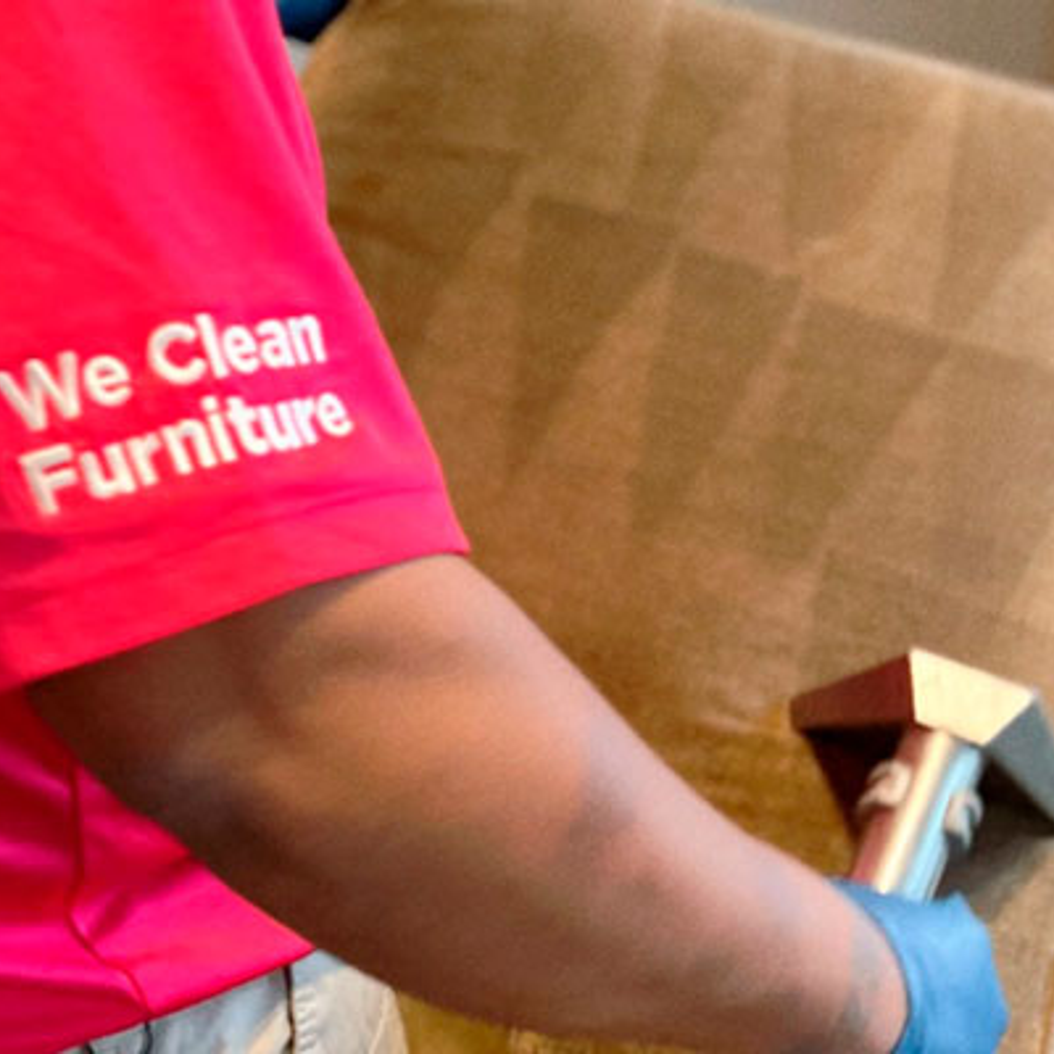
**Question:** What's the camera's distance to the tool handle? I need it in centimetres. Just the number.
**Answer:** 86.7

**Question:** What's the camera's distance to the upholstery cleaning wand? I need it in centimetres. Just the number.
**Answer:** 87.4

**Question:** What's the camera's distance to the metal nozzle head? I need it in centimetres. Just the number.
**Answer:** 87.0

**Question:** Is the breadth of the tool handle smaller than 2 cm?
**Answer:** no

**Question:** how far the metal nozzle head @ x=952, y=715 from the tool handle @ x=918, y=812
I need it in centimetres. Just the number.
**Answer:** 3.6

